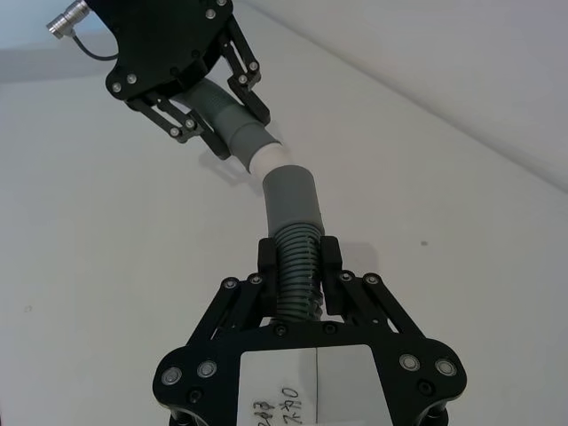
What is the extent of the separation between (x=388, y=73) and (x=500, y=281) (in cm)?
29.9

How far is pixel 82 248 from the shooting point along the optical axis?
0.327 meters

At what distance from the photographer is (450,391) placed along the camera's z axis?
0.101m

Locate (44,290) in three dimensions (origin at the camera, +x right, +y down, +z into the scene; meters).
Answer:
(-0.211, 0.068, 0.303)

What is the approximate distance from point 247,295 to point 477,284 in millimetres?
213

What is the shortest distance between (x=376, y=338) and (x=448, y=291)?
18.5cm

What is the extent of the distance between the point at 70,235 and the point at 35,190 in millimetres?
90

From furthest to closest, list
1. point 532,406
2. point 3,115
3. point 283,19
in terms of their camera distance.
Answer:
point 283,19, point 3,115, point 532,406

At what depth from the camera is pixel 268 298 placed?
0.149 metres

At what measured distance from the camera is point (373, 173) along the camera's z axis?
360 millimetres

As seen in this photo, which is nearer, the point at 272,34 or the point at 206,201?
the point at 206,201

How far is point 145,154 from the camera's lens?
0.400 m

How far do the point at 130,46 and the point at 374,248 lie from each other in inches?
9.10

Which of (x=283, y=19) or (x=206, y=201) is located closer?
(x=206, y=201)

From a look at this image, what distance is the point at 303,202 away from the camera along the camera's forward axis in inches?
6.74

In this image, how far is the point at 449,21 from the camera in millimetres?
356

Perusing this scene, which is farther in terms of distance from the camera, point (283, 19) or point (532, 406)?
point (283, 19)

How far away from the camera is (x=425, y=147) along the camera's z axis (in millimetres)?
381

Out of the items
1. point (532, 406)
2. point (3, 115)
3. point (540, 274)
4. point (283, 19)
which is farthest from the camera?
point (283, 19)

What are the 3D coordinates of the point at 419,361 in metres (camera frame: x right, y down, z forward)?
(0.042, 0.047, 0.109)

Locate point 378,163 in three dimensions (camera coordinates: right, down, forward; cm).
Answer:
(9.8, -5.2, 36.8)

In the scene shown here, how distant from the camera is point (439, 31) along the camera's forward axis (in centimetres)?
36.9

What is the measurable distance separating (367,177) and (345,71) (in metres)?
0.200
